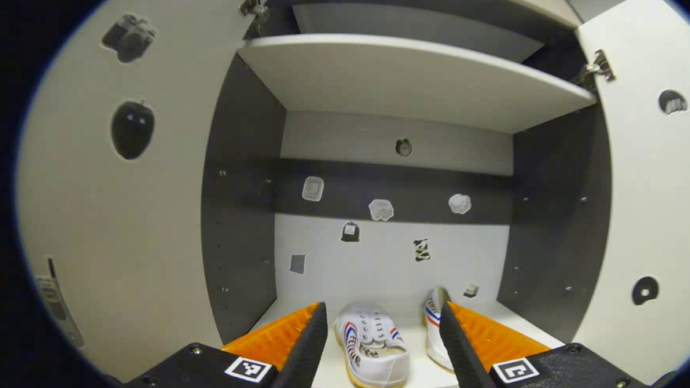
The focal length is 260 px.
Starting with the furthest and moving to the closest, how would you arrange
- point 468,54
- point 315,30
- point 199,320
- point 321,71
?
1. point 315,30
2. point 321,71
3. point 468,54
4. point 199,320

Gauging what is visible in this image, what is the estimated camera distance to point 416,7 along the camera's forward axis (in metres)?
0.306

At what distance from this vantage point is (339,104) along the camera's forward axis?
0.434 meters

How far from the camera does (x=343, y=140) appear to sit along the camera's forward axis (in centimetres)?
46.7

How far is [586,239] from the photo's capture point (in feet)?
0.729

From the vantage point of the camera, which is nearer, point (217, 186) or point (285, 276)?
point (217, 186)

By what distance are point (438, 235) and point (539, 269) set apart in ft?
0.693

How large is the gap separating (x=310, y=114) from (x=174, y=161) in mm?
347

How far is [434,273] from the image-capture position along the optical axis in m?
0.448

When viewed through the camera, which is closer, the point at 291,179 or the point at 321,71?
the point at 321,71

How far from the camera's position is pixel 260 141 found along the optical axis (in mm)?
378

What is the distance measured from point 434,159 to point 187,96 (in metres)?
0.421

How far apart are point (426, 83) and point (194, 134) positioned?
0.307 m

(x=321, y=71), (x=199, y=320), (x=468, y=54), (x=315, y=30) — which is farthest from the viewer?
(x=315, y=30)

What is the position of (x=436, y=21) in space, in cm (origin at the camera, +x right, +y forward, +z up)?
(15.1, 33.6, 36.6)

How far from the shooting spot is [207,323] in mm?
198

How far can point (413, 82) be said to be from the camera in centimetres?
32.4

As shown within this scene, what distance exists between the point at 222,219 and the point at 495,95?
0.431 meters

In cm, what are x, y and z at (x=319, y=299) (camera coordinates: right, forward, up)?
(-5.9, 47.1, -24.3)

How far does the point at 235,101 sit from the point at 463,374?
1.161 feet

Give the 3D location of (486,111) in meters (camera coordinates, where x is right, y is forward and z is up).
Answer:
(0.244, 0.370, 0.170)

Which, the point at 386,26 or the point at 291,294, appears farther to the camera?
the point at 291,294
